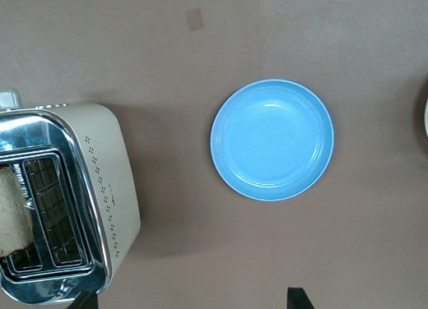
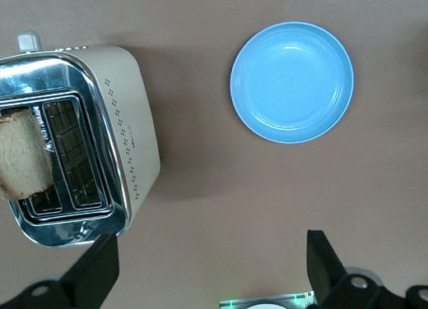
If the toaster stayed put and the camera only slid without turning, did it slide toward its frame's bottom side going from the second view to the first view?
No.
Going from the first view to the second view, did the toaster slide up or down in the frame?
Up.
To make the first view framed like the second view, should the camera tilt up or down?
Down.
